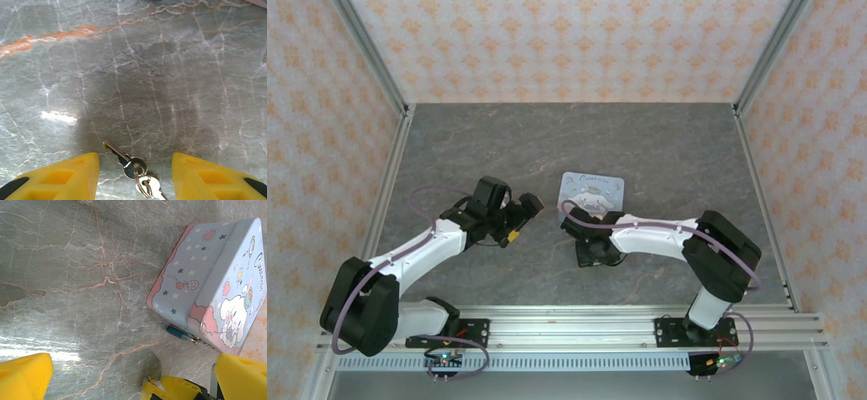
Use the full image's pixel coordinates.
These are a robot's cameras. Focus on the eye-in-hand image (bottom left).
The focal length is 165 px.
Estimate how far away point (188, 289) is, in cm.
16.7
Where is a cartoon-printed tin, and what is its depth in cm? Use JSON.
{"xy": [212, 282], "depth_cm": 15.3}
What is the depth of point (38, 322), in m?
0.13
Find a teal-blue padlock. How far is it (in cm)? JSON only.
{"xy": [178, 333], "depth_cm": 23.3}
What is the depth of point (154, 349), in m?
0.24
